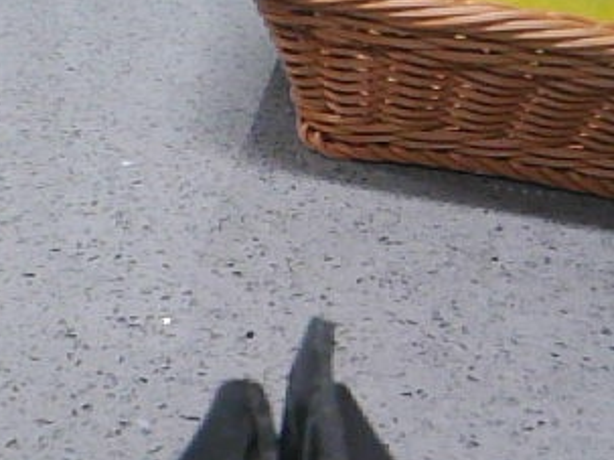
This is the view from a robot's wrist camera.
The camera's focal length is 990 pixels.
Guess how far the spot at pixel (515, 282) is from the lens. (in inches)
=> Approximately 11 inches.
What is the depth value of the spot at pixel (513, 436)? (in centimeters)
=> Approximately 23 centimeters.
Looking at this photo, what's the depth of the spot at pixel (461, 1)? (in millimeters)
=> Approximately 282 millimeters.
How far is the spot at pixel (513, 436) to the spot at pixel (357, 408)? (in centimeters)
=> Approximately 13 centimeters.
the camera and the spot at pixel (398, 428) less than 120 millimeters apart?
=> No.
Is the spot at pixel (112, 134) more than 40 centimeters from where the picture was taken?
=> No.
